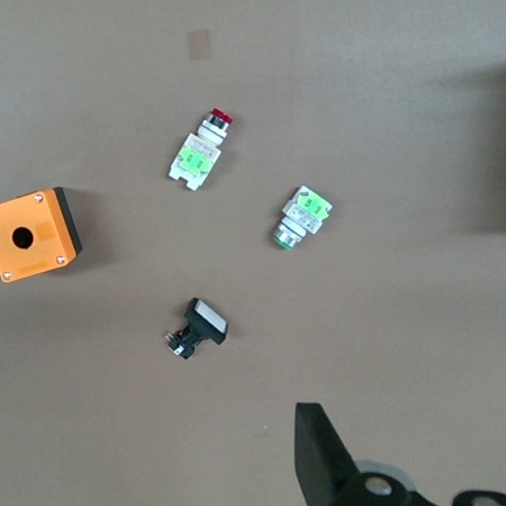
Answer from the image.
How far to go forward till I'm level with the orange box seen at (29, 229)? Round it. ~13 in
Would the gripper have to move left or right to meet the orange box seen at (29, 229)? Left
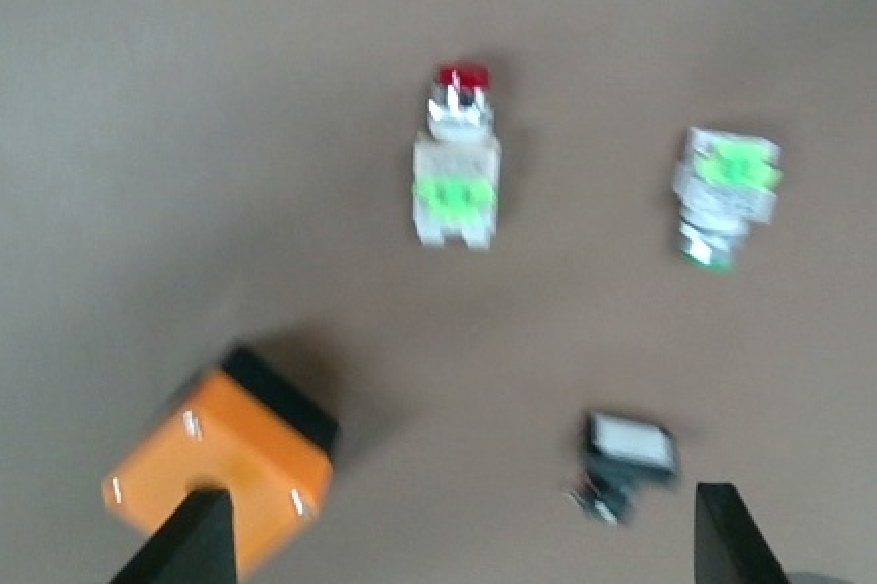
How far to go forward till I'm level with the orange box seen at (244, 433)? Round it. ~8 in
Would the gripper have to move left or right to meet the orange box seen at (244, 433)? Left
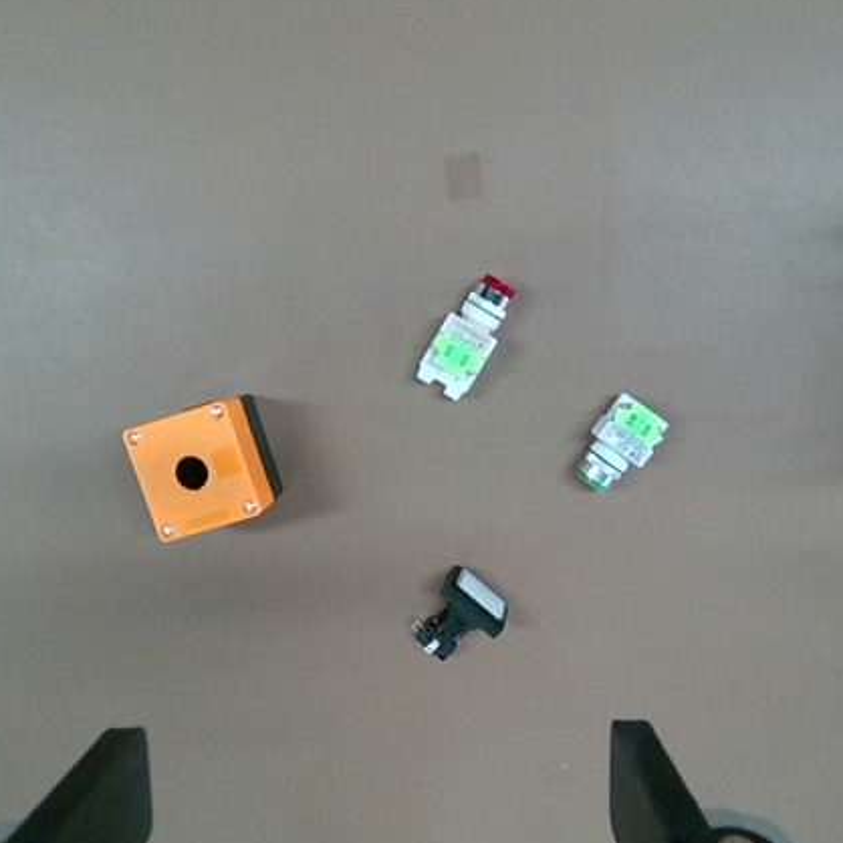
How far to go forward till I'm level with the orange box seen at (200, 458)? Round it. ~13 in
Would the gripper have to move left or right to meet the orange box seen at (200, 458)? Left
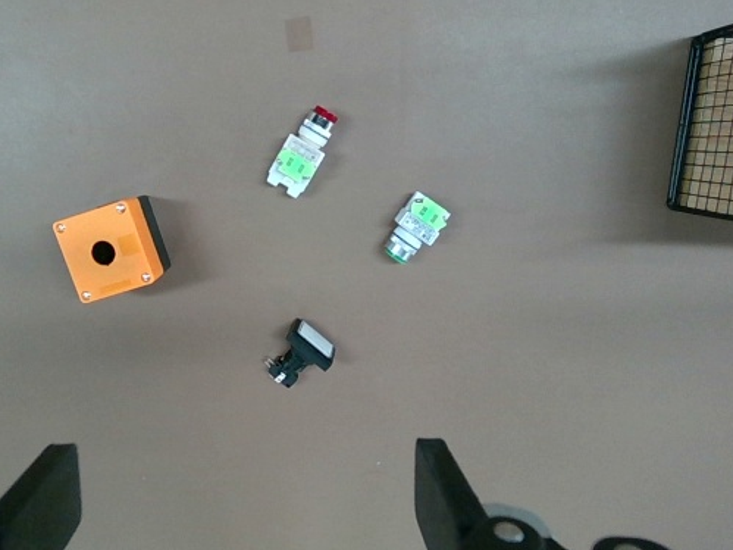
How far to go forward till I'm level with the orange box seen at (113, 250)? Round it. ~14 in
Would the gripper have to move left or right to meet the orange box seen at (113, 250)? Left
